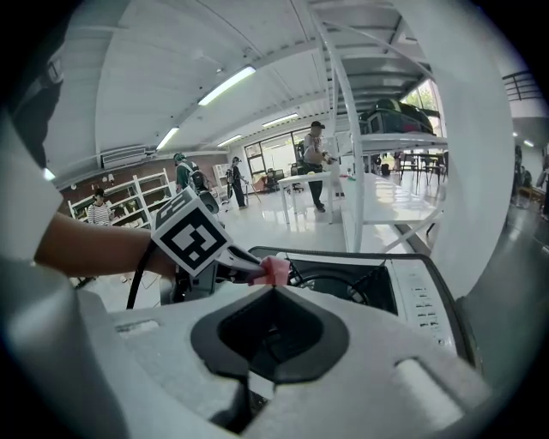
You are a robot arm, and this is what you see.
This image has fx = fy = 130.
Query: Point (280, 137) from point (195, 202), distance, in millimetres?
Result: About 5375 millimetres
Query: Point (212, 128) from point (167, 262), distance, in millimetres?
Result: About 4889 millimetres
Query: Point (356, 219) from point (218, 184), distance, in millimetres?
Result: About 5081 millimetres
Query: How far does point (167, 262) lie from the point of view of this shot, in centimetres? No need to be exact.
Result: About 13 centimetres
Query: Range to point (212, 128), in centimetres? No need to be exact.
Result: About 341 centimetres
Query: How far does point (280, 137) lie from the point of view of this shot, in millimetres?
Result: About 4448 millimetres
